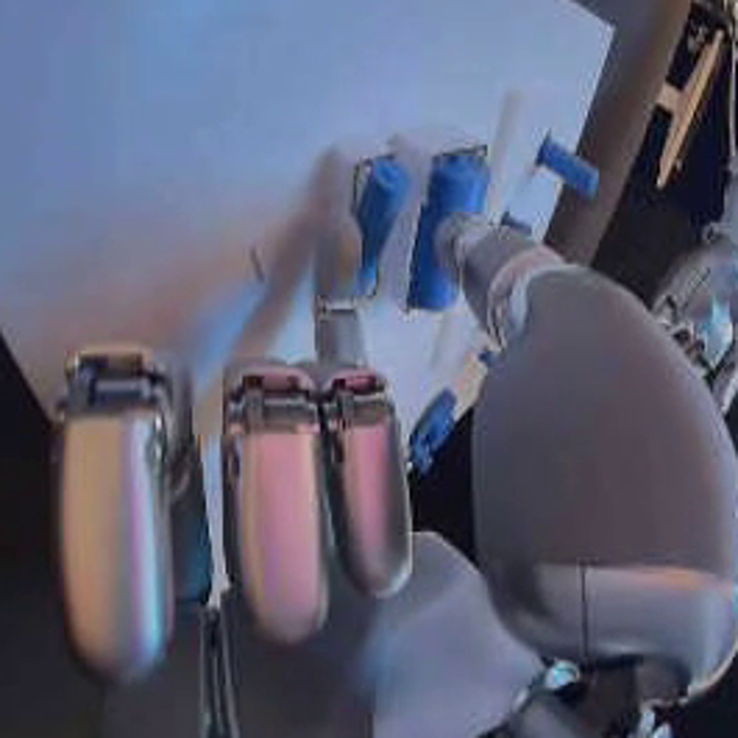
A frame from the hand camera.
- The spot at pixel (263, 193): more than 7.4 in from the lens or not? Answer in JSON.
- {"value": false}
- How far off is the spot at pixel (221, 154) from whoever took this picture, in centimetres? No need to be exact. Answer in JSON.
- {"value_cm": 10}
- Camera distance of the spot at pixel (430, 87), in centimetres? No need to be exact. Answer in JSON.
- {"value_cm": 14}
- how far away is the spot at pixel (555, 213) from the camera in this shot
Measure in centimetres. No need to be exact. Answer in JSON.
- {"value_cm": 34}
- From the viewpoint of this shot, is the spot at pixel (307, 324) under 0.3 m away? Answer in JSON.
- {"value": true}
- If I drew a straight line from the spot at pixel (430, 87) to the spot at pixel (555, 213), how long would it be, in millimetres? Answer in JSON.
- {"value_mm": 258}
